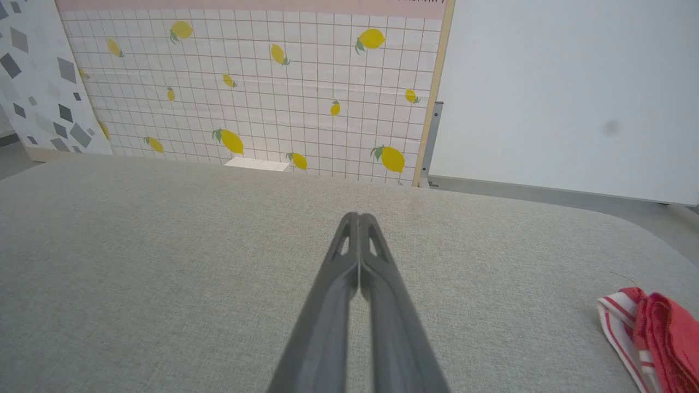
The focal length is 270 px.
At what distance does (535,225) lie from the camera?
361mm

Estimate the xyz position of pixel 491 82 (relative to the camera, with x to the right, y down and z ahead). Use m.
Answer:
(0.492, -0.390, 0.929)

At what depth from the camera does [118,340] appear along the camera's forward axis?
7.74 inches

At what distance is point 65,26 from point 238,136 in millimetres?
701

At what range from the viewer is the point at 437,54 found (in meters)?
0.761

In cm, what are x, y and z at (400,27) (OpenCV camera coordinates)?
(14.0, -46.4, 74.0)

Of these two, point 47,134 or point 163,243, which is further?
point 47,134

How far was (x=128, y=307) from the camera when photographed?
8.61 inches

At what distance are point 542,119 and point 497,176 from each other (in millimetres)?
255

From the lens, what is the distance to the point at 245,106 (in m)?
0.924

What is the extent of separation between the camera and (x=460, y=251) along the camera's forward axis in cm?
30.0

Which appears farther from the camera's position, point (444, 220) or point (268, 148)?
point (268, 148)

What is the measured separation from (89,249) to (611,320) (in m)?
0.501

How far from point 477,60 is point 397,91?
0.326 m

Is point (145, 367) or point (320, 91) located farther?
point (320, 91)

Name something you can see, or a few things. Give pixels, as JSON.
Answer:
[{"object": "red jersey", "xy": [669, 333]}]

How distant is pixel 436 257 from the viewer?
289mm

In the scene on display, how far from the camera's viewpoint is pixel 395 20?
73.4 centimetres
